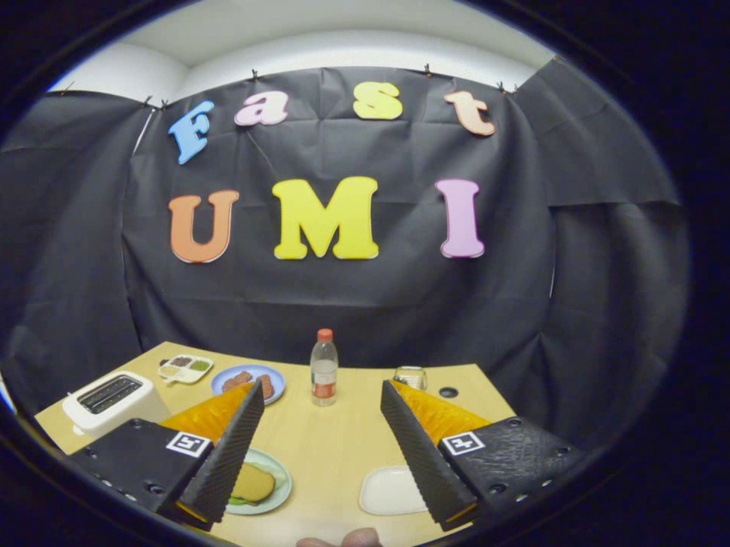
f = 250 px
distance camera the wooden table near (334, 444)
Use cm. Approx. 37.3 centimetres
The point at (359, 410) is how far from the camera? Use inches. Approx. 19.7 inches
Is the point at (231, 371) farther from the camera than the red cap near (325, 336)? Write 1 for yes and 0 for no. 1
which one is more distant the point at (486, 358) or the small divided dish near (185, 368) The point at (486, 358)
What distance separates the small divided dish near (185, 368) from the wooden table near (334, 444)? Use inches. Approx. 20.7 inches
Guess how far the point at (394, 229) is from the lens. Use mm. Approx. 812 millimetres
